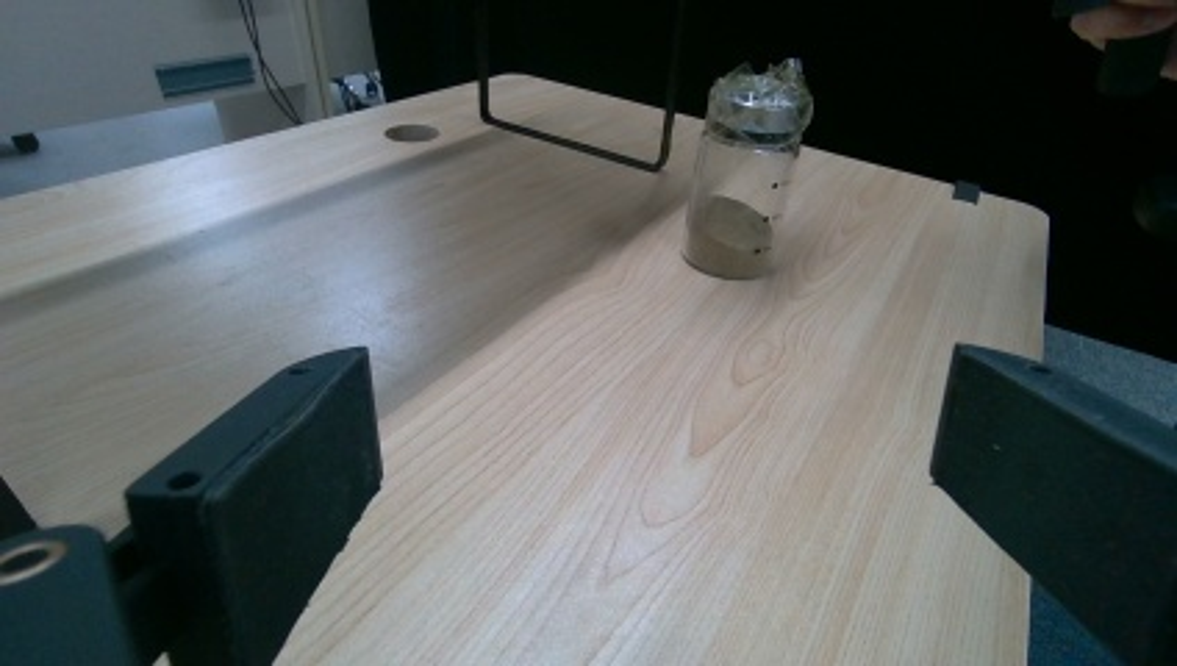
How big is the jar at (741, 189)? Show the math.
Real span ≈ 16.5 cm
Edges: (723, 275), (769, 64)
Span in pixels = √((769 - 723)² + (275 - 64)²) = 216 px
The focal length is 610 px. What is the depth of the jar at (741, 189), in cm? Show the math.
Distance = focal length · real span / span in pixels = 610 · 16.5 / 216 = 46.6 cm
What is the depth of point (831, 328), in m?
0.448
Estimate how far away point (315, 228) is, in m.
0.513
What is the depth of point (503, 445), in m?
0.328
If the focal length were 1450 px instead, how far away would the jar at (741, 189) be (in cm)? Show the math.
Distance = focal length · real span / span in pixels = 1450 · 16.5 / 216 = 110.8 cm
